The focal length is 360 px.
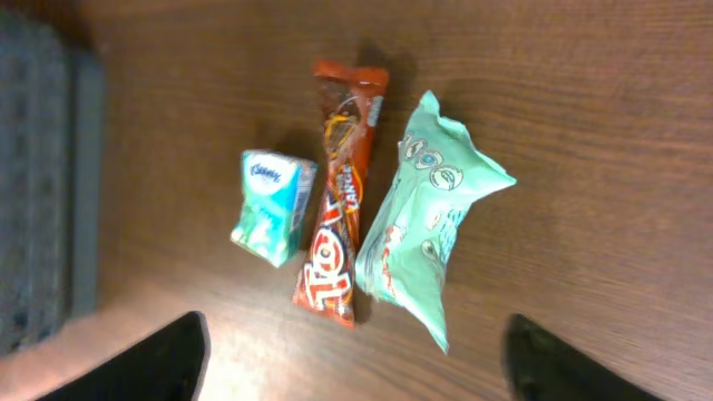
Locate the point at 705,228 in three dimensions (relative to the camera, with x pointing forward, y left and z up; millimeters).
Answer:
(165, -162, -14)

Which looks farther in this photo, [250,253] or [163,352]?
[250,253]

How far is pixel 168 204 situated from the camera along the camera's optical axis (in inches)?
14.24

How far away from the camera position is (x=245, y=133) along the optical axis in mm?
305

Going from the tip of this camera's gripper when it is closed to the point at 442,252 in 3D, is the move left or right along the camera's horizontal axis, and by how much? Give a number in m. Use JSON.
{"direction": "right", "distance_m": 0.049}

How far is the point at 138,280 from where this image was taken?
39.4cm

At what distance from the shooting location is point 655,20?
171 millimetres

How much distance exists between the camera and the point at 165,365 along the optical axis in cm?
7.4

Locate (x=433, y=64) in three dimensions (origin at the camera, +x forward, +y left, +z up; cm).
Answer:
(22.4, -5.0, 8.4)

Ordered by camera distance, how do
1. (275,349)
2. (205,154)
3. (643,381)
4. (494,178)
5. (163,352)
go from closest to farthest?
(163,352) < (494,178) < (643,381) < (275,349) < (205,154)

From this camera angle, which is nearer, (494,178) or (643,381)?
(494,178)

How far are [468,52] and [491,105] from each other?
0.115ft

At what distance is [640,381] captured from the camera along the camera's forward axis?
17.9 cm

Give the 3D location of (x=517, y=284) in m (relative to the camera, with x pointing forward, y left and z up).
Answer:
(0.205, -0.094, -0.049)

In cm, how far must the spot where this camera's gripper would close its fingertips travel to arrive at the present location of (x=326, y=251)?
14.0

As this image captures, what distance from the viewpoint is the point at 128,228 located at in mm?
399

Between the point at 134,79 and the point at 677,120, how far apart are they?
1.481 feet

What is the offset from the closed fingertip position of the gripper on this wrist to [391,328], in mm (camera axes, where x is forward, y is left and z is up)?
(151, -26, -53)

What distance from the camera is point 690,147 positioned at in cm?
16.6

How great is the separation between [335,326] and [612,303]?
0.173 meters

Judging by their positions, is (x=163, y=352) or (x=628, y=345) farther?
(x=628, y=345)

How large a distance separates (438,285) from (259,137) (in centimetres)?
19.1

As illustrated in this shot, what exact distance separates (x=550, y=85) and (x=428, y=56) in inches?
2.88

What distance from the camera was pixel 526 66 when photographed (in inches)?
7.82

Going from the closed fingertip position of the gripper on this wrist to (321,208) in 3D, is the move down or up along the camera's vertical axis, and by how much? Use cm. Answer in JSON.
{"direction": "up", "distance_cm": 2.8}

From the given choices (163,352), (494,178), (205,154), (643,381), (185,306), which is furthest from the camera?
(185,306)

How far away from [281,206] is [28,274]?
12.53 inches
